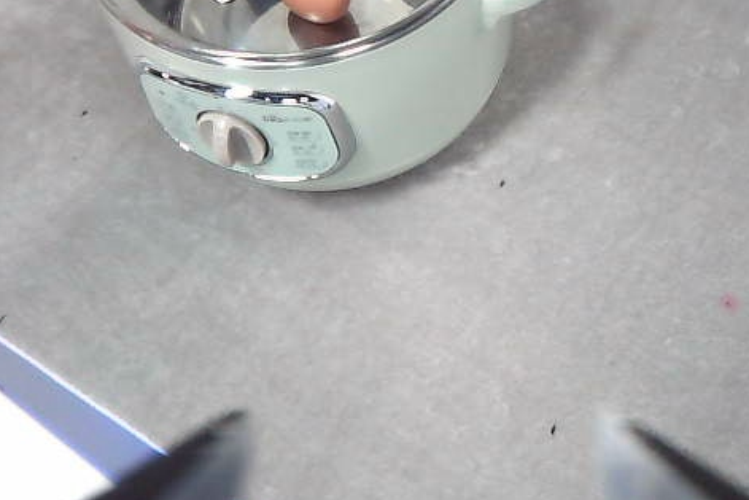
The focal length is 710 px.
If the robot's other arm moved the pot @ (349,86) into line with this gripper, toward which side of the image would it move it?
A: left B: right
B
Should the gripper move up or down in the image if it needs to get away from the pot @ (349,86)?
A: up B: down
B
